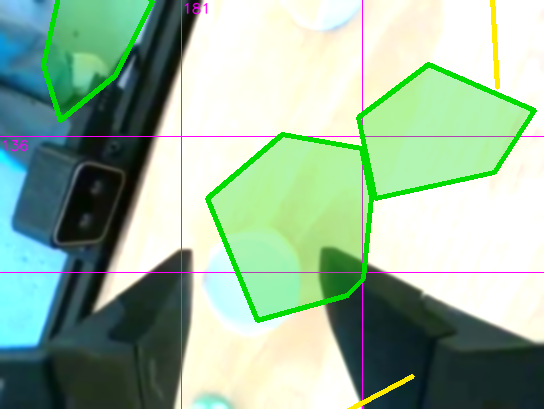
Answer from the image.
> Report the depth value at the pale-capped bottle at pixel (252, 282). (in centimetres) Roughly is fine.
10 cm
